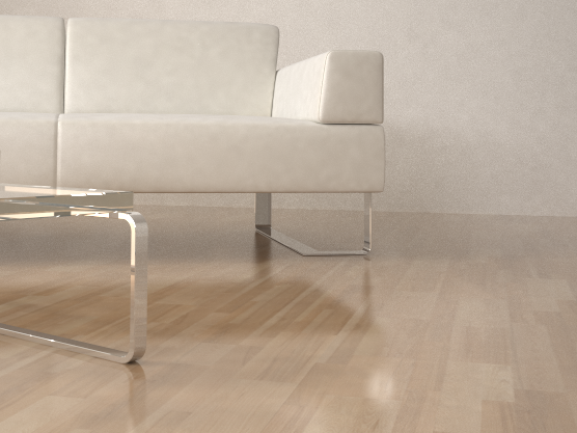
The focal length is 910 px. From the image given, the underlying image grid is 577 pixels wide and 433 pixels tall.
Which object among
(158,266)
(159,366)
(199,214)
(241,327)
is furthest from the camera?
(199,214)

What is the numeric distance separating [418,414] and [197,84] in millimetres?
2012

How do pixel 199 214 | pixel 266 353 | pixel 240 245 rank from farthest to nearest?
pixel 199 214 → pixel 240 245 → pixel 266 353

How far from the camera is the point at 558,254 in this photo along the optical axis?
273 centimetres

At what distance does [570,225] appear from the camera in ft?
12.0

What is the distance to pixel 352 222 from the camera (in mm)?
3690

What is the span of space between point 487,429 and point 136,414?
0.41 m

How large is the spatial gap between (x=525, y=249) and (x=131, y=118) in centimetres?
128

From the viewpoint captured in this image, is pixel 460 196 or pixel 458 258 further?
pixel 460 196

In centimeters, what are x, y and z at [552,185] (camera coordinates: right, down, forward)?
(117, -14, 412)

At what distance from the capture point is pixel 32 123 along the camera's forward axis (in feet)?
7.55

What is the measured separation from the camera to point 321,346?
1.50 metres

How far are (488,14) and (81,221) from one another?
204 cm

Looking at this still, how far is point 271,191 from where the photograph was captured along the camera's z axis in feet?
8.05

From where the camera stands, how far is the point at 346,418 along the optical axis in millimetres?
1125

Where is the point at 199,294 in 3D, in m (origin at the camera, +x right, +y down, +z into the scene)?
(-0.19, 0.16, 1.97)

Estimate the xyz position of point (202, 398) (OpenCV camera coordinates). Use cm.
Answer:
(-11, 23, 120)

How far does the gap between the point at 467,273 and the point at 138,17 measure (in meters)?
2.71

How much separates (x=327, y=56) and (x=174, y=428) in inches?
61.2

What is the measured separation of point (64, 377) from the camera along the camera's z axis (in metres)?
1.28

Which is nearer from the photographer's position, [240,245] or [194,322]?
[194,322]

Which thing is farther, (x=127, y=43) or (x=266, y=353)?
(x=127, y=43)

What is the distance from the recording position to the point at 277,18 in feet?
14.2
